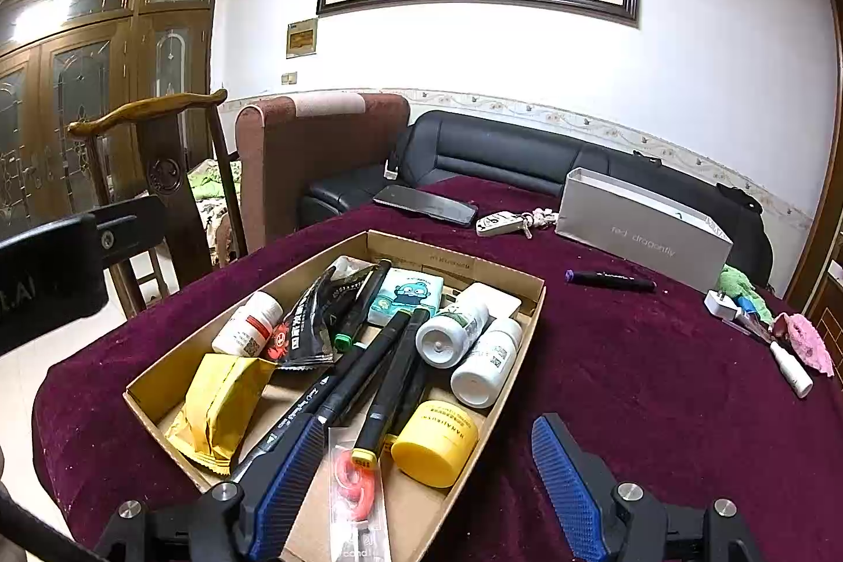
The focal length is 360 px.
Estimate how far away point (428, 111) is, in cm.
159.7
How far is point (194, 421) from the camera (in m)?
0.177
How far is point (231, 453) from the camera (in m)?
0.178
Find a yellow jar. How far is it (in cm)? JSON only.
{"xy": [435, 443], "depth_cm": 17.2}
